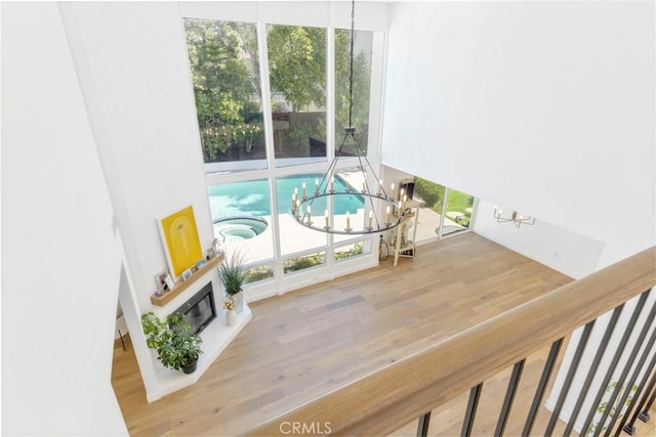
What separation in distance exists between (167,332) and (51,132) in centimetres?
301

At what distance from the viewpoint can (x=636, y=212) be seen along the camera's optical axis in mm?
2965

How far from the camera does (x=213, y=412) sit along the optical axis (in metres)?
4.05

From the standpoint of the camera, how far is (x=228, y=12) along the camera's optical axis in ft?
14.5

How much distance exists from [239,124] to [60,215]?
3657 mm

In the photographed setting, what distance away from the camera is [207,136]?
192 inches

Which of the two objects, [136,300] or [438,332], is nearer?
[136,300]

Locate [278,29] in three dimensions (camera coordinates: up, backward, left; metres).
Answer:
(2.72, -4.88, 0.71)

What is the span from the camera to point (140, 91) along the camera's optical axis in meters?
3.56

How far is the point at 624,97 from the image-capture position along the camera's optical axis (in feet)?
9.50

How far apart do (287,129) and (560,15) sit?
12.0 feet

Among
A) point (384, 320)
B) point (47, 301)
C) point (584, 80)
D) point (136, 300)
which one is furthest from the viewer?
point (384, 320)

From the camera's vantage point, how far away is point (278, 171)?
5496 millimetres

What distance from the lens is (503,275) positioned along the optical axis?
22.3 feet

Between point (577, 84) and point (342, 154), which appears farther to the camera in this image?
point (342, 154)

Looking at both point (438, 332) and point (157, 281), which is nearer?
point (157, 281)

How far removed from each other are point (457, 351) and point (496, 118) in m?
4.11

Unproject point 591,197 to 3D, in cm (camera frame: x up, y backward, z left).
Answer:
(21, -324, -252)

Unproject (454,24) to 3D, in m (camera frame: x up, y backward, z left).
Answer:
(2.49, -4.35, -1.62)

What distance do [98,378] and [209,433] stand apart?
2.43 m

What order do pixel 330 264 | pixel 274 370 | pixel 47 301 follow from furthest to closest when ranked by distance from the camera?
1. pixel 330 264
2. pixel 274 370
3. pixel 47 301

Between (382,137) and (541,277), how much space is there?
419 cm

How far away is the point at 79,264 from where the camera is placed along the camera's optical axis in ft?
5.98
